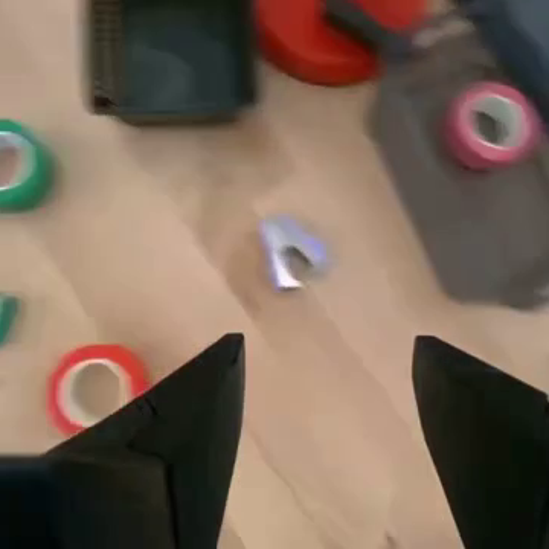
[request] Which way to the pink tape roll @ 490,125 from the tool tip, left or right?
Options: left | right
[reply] right
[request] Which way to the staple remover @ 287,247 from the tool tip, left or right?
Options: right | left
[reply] left
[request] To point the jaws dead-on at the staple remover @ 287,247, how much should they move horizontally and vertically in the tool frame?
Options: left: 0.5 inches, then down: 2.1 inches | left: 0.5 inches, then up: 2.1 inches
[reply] left: 0.5 inches, then down: 2.1 inches
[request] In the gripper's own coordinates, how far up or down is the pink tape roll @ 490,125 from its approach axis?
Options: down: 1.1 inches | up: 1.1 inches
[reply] up: 1.1 inches
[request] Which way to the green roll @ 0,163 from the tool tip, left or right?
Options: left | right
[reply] left
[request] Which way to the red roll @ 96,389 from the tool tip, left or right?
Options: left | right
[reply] left
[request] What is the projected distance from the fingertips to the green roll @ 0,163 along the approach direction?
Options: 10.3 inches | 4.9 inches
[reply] 10.3 inches
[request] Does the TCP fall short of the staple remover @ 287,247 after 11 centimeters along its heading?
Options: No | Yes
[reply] Yes
